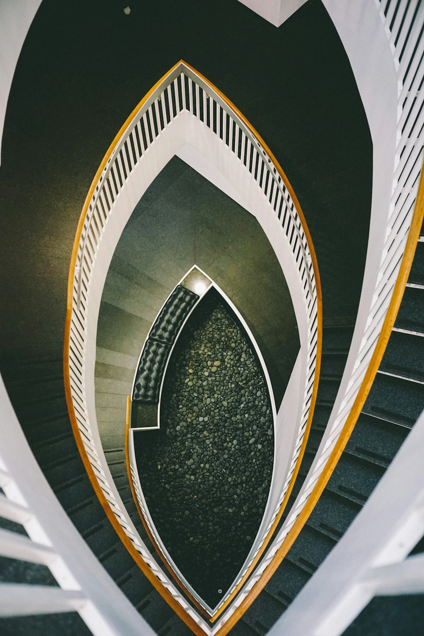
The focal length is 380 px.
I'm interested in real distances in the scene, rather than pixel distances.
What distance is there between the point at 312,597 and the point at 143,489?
4181mm

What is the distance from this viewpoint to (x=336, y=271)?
18.1ft

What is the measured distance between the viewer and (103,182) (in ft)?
15.9

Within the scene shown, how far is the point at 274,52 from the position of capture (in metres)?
6.66

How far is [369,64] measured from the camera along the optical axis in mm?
4168

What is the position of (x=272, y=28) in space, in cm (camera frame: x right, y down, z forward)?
(107, -511, 677)

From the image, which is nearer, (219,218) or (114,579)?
(114,579)

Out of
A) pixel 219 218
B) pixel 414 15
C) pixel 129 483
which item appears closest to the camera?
pixel 414 15

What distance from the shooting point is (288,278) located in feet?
19.0

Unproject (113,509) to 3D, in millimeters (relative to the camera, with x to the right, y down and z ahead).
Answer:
(-1100, 2136, 4277)

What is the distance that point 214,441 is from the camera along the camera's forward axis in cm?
626

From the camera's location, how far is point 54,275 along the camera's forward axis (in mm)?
5781

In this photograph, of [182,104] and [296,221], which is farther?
[182,104]

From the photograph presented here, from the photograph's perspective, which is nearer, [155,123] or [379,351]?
[379,351]

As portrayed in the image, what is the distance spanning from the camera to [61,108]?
6453 mm

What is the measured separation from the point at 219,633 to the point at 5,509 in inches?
101

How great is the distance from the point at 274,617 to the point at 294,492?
57.6 inches

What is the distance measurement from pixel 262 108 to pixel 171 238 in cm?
262

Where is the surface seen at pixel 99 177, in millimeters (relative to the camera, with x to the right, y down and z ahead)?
(-1375, -1712, 4684)

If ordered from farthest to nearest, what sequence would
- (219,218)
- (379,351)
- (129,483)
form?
(219,218)
(129,483)
(379,351)

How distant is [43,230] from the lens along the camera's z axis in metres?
5.94

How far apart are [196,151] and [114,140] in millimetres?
2162

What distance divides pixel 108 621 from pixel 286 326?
4.81 m
